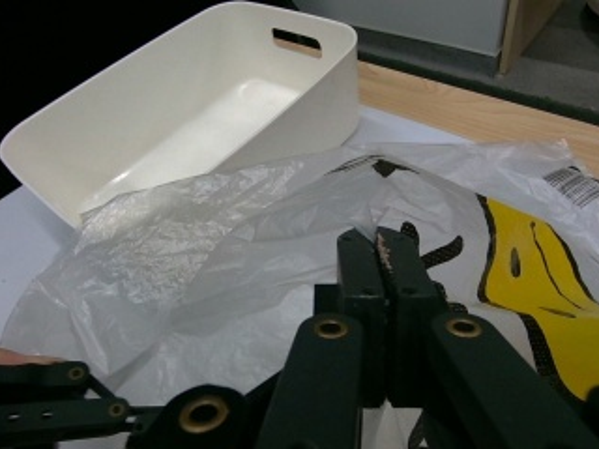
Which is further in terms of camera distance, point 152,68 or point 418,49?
point 418,49

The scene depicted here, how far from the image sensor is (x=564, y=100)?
126.8cm

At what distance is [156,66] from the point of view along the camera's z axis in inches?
16.93

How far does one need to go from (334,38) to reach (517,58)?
4.627 feet

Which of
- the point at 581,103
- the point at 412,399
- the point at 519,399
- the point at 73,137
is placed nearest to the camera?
the point at 519,399

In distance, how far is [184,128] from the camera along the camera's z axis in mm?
473

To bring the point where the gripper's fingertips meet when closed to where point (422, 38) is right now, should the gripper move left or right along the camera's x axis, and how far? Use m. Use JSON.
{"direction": "right", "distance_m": 0.448}

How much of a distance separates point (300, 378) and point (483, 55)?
5.290 feet

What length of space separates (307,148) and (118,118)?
20.7 centimetres

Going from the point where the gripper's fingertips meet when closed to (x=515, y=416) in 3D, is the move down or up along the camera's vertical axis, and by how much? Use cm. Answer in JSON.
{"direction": "down", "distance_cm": 1.8}

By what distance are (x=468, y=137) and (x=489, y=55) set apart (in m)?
1.22

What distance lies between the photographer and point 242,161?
0.958 ft

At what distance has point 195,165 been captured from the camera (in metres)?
0.42

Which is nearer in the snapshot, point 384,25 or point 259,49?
point 259,49

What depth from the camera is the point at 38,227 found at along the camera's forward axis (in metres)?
0.42

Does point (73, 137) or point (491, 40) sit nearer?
point (73, 137)

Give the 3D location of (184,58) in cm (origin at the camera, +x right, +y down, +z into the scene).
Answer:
(-12.3, -17.9, 44.8)

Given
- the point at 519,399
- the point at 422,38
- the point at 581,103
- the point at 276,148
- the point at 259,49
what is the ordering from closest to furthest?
the point at 519,399, the point at 276,148, the point at 259,49, the point at 581,103, the point at 422,38

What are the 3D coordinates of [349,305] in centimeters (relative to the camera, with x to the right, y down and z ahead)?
(1.0, 1.6, 7.8)

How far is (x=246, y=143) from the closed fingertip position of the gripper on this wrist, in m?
0.19

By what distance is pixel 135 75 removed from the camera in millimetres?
419

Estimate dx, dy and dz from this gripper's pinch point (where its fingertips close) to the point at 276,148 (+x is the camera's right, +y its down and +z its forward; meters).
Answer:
(-0.035, -0.064, 0.202)

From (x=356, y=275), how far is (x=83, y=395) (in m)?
0.15

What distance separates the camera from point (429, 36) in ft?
4.84

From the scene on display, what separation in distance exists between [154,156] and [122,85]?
0.08 m

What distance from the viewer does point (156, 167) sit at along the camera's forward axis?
44.2cm

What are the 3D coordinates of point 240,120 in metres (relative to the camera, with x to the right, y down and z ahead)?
(-0.064, -0.115, 0.455)
